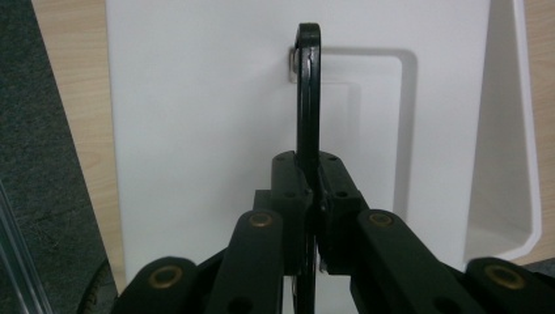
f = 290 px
In terms of distance to the camera, which is greater: the lid seen at (x=198, y=118) or the spot at pixel (x=258, y=242)?
Answer: lid seen at (x=198, y=118)
In terms of distance to the camera, which is greater: the spot at pixel (x=234, y=94) or the spot at pixel (x=104, y=131)?
Answer: spot at pixel (x=104, y=131)
In terms of distance to the camera, which is greater: the spot at pixel (x=100, y=151) or the spot at pixel (x=193, y=102)?
Answer: spot at pixel (x=100, y=151)
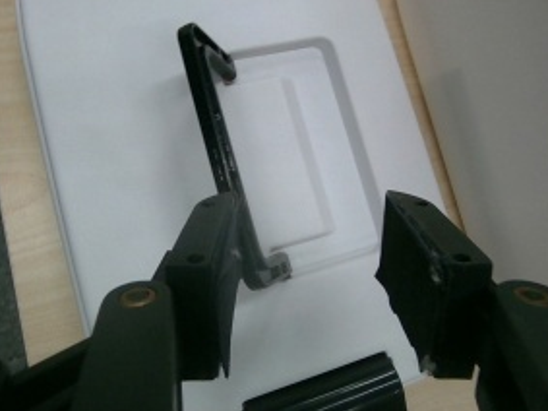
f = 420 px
In terms of distance to the camera, which is greater: the handle seen at (x=213, y=121) or the bin wall seen at (x=517, y=113)?
Answer: bin wall
In terms of distance to the camera, which is greater: the spot at pixel (x=130, y=320) or the spot at pixel (x=37, y=183)?
Answer: spot at pixel (x=37, y=183)
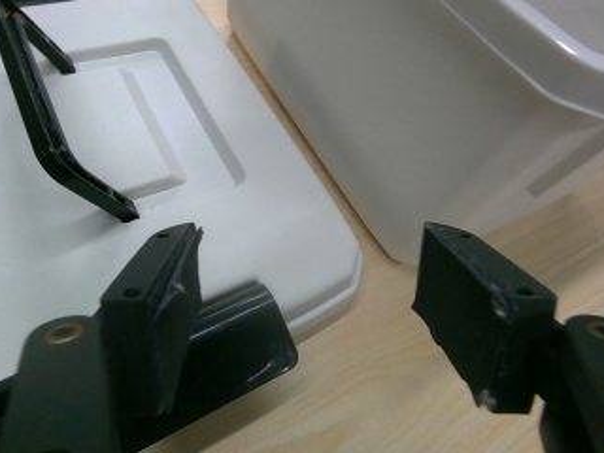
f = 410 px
In terms of distance to the camera, which is greater: the spot at pixel (x=133, y=338) or the lid seen at (x=12, y=189)?
Answer: lid seen at (x=12, y=189)
In terms of distance to the camera, which is greater: the spot at pixel (x=274, y=223) or the spot at pixel (x=248, y=331)?
Answer: spot at pixel (x=274, y=223)
